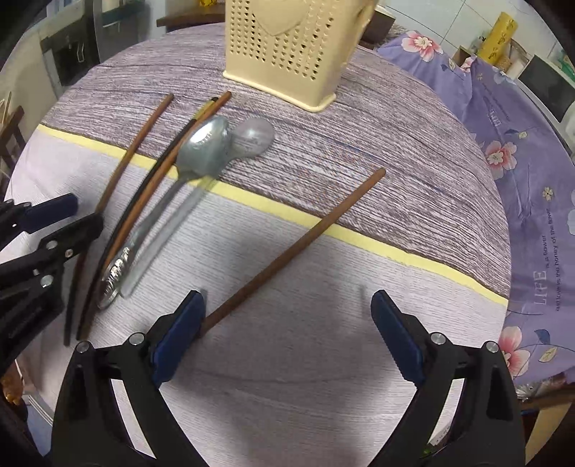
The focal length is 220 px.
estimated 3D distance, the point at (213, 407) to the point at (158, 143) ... 197 millimetres
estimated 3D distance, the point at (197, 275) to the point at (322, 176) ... 115 millimetres
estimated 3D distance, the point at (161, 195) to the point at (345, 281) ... 138 millimetres
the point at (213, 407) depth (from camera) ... 89 millimetres
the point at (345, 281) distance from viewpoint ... 135 millimetres
